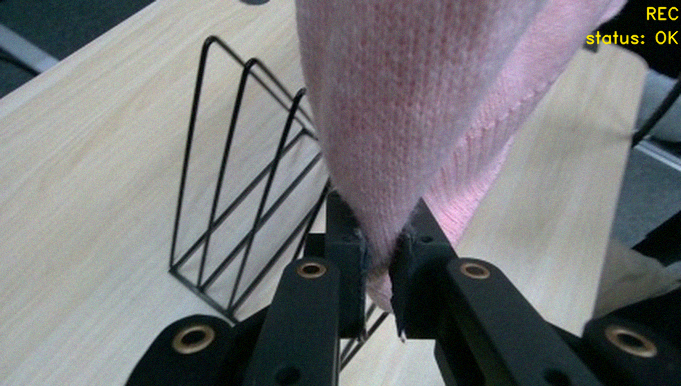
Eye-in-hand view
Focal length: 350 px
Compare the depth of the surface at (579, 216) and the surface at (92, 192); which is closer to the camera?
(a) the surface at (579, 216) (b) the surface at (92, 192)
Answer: (b) the surface at (92, 192)
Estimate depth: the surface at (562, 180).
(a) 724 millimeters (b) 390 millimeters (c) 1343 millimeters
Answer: (b) 390 millimeters
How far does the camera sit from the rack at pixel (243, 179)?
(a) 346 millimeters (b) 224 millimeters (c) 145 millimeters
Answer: (a) 346 millimeters
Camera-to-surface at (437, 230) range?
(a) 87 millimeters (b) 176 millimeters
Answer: (a) 87 millimeters
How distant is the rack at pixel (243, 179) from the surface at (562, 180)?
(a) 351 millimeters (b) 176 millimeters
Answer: (a) 351 millimeters
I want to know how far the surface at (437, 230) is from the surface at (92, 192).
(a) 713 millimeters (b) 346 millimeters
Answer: (b) 346 millimeters
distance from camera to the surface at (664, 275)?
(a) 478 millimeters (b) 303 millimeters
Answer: (a) 478 millimeters
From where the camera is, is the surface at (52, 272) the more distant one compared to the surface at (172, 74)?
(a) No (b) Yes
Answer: (a) No
